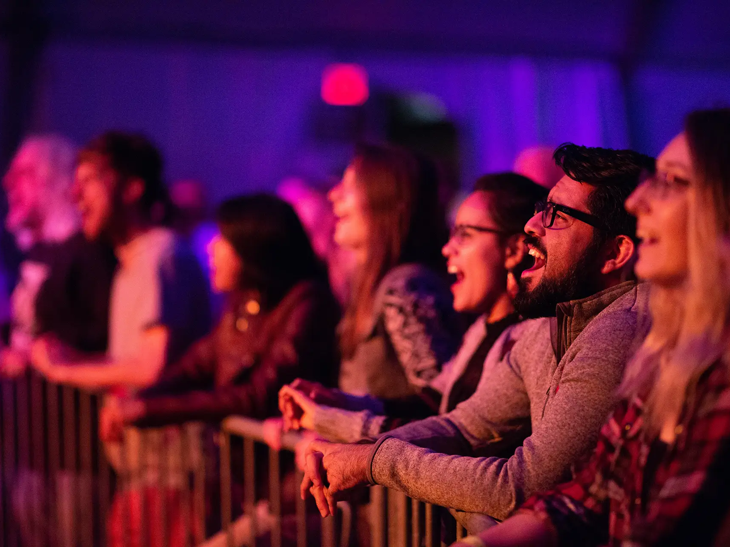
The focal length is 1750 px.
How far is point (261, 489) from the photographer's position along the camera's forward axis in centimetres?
738

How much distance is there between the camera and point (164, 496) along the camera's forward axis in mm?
8353

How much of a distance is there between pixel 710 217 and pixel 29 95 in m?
14.4

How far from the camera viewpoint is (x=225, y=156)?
18.3 meters

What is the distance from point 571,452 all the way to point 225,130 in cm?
1454

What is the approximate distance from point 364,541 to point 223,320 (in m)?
1.73

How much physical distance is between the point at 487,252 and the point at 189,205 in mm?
8159

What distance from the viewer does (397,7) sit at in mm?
17263

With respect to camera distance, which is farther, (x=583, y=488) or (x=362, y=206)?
(x=362, y=206)

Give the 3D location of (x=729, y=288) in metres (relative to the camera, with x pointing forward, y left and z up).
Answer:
(3.18, -0.66, -0.03)

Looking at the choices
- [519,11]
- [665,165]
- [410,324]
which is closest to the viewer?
[665,165]

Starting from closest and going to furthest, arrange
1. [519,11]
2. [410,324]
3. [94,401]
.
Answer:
[410,324]
[94,401]
[519,11]

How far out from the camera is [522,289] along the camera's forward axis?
5086 mm

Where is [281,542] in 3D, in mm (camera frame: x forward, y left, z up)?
(7062, 337, -1087)

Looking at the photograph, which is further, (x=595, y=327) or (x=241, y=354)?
(x=241, y=354)

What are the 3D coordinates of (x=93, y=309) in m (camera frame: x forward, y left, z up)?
(9.55, 1.48, -0.20)

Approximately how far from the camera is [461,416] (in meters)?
5.41

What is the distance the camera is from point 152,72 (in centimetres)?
1788

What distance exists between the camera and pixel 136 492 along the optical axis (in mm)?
8566

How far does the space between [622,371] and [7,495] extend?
7.19 m

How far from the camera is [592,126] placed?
63.1ft

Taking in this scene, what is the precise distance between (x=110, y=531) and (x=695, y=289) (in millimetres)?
5879
